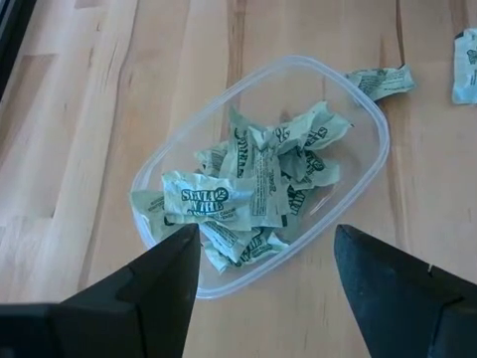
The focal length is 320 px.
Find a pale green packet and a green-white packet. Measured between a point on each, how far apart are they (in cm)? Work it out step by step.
Pale green packet: pixel (381, 83), depth: about 21.6 cm
Green-white packet: pixel (204, 198), depth: about 17.5 cm
Difference across the image: about 13.7 cm
Depth difference = 21.6 - 17.5 = 4.1 cm
Total distance = sqrt(difference across the image^2 + depth difference^2) = sqrt(13.7^2 + 4.1^2) = 14.3 cm
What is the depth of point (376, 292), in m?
0.08
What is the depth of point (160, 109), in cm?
26.1
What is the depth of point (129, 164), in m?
0.25
